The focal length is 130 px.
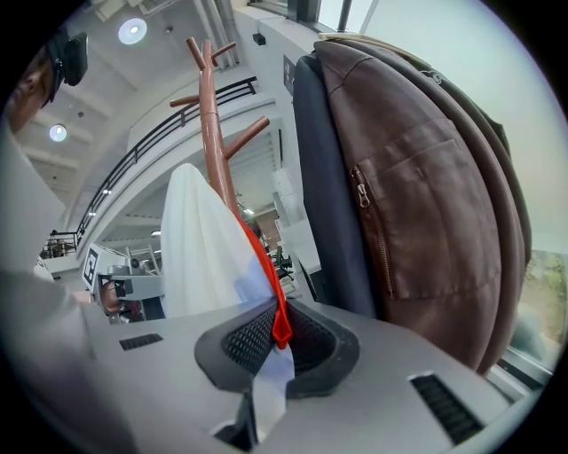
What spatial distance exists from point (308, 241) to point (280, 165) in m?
2.263

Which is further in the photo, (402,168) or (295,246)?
(295,246)

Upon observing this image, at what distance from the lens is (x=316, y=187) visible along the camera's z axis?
0.555ft

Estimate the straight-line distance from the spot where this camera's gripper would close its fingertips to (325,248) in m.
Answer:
0.097

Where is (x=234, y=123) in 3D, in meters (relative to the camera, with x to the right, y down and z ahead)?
(-0.627, -1.352, 1.393)

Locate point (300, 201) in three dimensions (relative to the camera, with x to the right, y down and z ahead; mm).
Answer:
(209, -339, 1632)

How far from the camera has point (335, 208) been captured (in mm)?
157

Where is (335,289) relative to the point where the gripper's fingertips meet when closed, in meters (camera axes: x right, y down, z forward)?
(0.078, 0.031, 0.061)

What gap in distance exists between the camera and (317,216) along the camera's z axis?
176 millimetres

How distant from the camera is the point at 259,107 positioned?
1376 millimetres

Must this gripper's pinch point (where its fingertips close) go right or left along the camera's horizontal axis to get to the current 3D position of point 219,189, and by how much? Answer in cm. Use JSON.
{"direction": "left", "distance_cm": 8.0}

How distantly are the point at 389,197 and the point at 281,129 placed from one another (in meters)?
2.074

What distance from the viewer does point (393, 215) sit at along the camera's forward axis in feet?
0.363

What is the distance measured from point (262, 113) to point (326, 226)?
195.2 centimetres

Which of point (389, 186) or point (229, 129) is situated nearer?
point (389, 186)

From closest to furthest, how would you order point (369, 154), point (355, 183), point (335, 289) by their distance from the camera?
point (369, 154) < point (355, 183) < point (335, 289)

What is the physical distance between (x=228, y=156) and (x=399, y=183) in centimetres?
21.8

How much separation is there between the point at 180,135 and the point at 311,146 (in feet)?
7.180

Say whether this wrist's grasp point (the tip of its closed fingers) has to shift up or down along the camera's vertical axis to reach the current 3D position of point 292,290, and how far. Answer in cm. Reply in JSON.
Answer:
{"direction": "down", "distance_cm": 125.6}

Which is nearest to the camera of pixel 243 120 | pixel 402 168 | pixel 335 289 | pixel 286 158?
pixel 402 168

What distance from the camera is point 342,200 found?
0.505 feet

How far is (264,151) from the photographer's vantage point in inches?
98.22

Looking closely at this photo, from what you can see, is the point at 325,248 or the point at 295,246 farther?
the point at 295,246

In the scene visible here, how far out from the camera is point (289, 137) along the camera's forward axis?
4.724 feet

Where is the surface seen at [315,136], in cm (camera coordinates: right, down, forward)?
(4.5, -12.9, 16.3)

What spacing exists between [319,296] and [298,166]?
140.8cm

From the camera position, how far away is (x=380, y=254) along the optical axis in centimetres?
13.1
